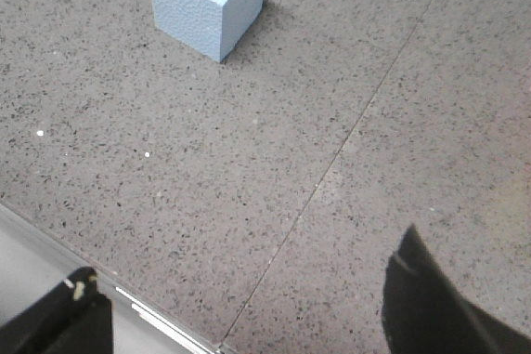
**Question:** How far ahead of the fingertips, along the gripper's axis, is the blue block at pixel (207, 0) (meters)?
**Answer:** 0.216 m

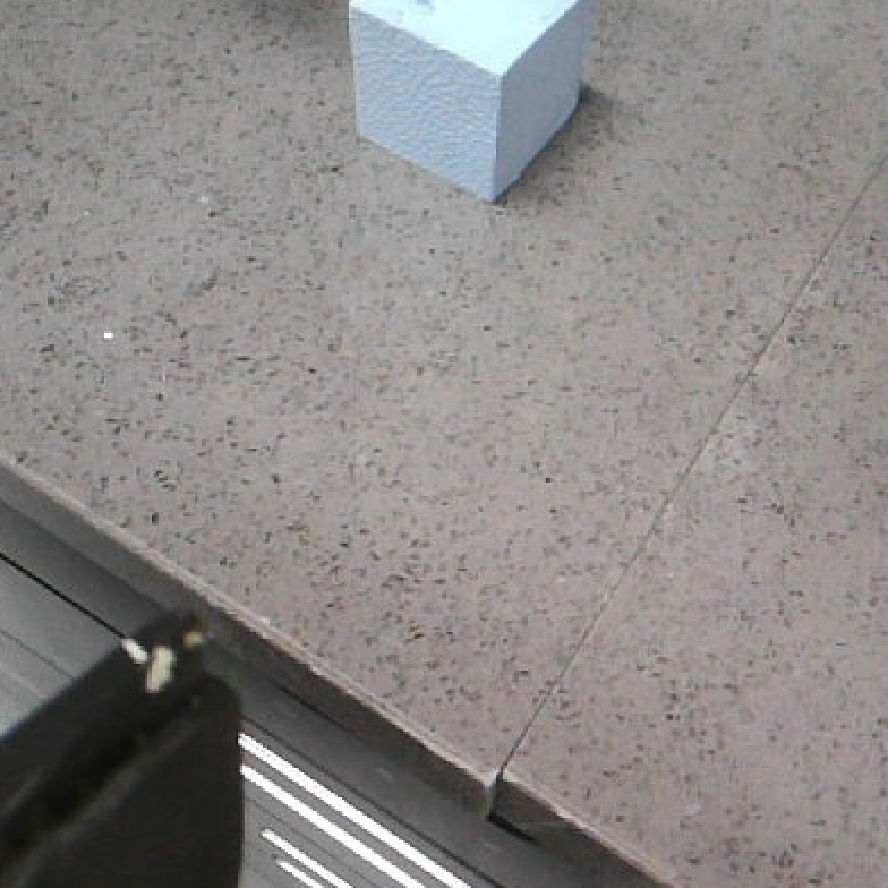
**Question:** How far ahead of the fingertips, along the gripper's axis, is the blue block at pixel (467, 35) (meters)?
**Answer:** 0.279 m

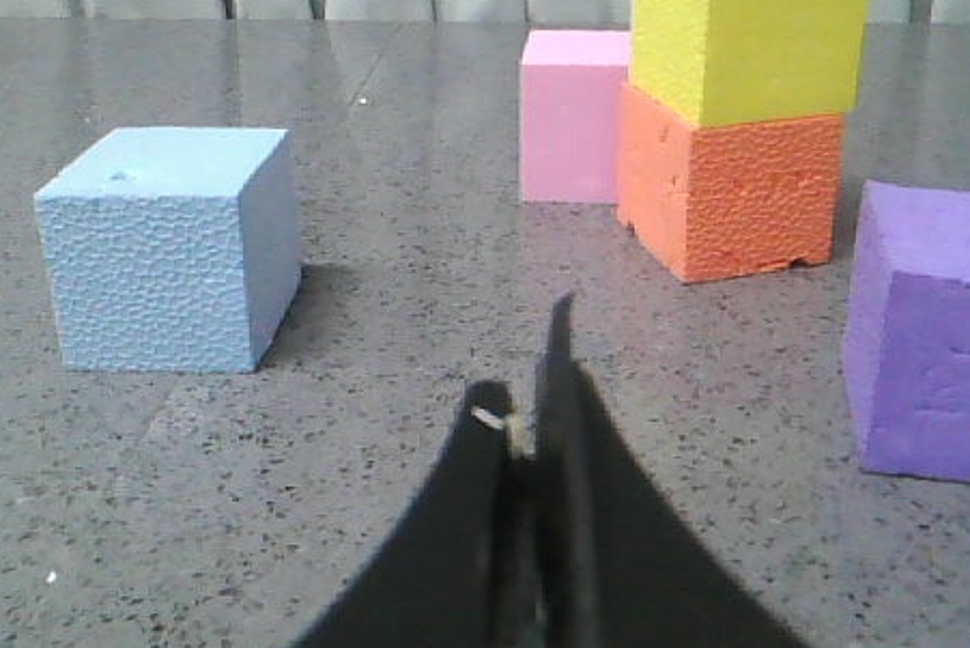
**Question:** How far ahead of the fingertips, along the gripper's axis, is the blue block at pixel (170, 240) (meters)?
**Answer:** 0.187 m

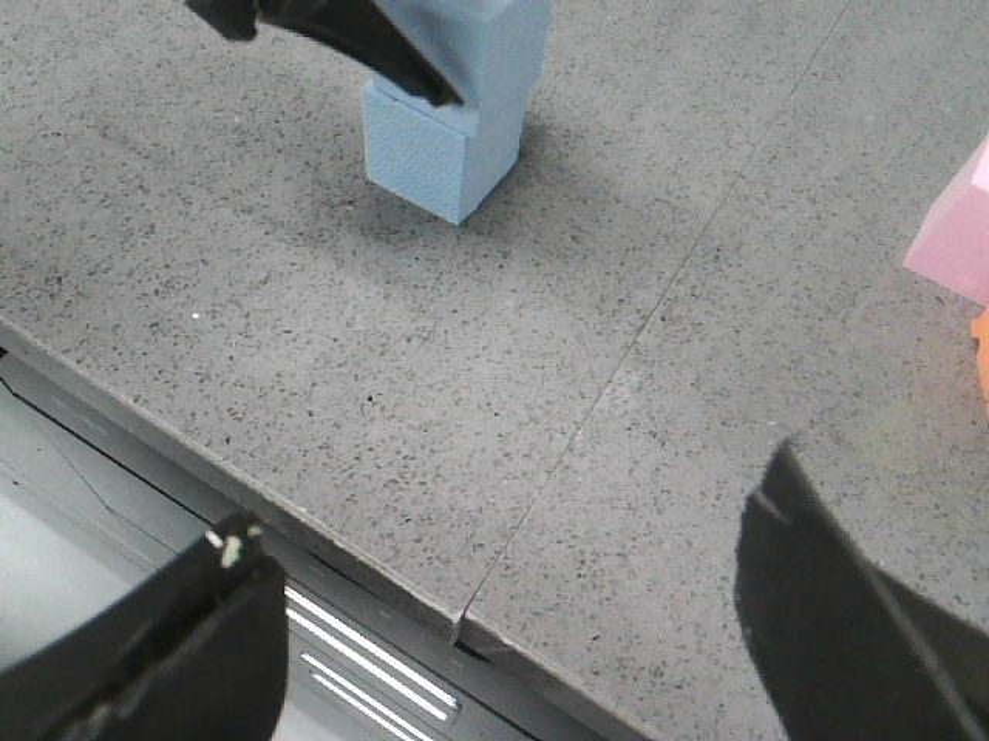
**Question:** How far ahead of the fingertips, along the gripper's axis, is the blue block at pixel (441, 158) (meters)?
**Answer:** 0.280 m

